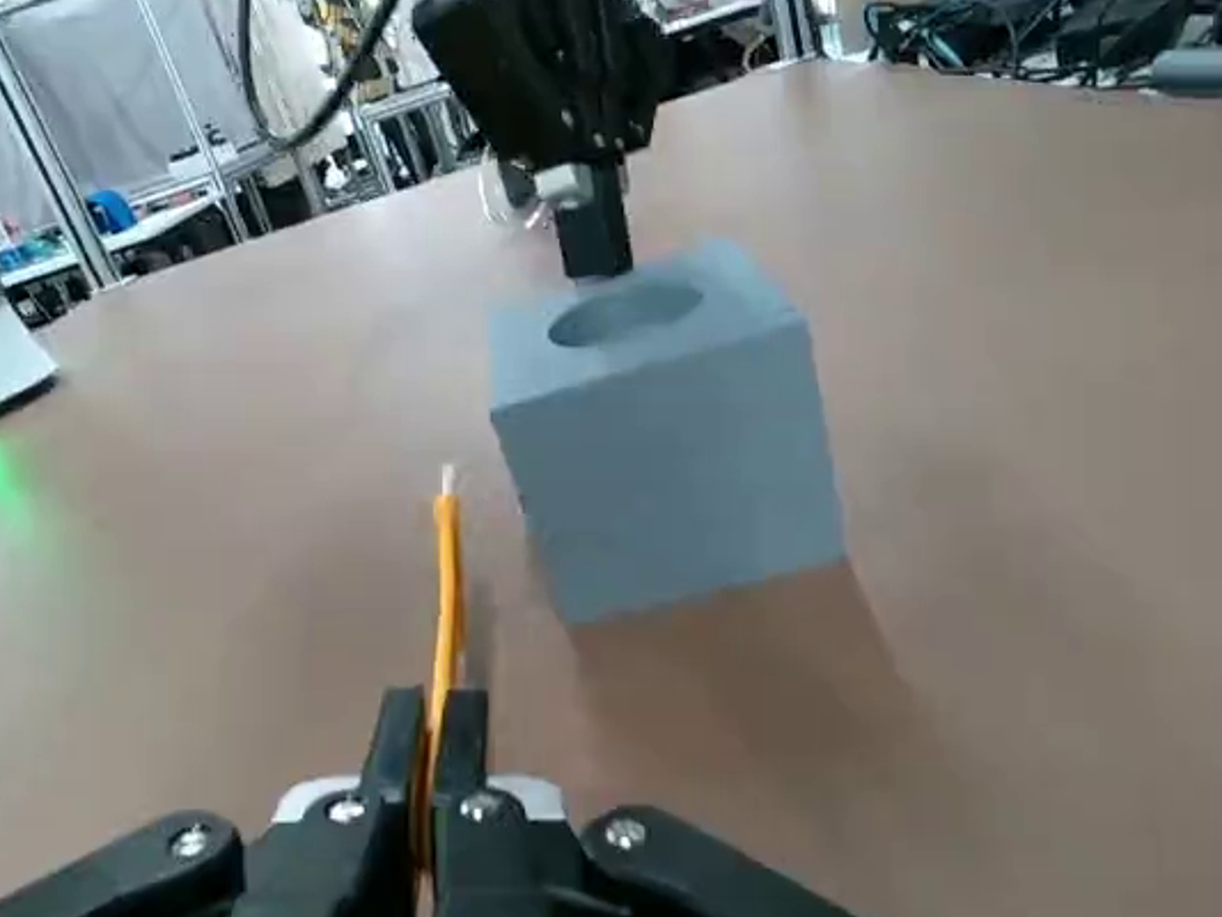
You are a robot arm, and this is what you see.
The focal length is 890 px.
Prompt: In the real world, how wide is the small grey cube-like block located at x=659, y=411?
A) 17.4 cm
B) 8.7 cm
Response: B) 8.7 cm

